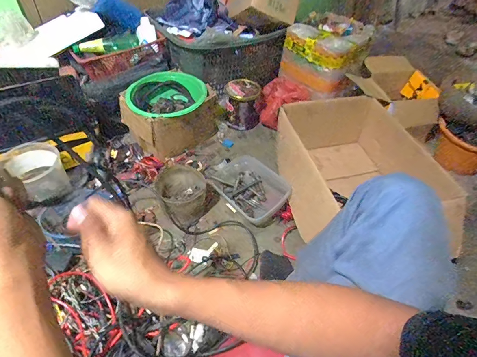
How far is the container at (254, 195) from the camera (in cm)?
103.8
